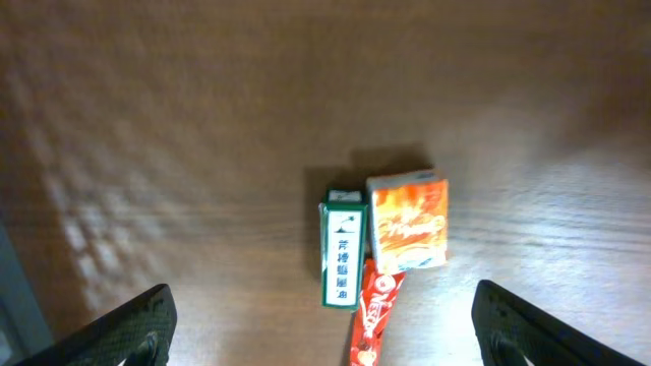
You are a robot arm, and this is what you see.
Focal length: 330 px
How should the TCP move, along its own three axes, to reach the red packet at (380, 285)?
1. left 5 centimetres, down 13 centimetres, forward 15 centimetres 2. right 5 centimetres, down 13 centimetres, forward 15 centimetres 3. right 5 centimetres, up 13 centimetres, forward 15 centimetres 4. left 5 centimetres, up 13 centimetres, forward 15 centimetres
2. right 5 centimetres, down 13 centimetres, forward 15 centimetres
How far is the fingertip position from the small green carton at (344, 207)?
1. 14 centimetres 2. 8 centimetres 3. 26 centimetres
1. 14 centimetres
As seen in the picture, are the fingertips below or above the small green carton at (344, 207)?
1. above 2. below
2. below
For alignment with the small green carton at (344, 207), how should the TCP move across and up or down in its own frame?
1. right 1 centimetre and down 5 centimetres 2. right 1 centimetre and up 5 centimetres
1. right 1 centimetre and down 5 centimetres
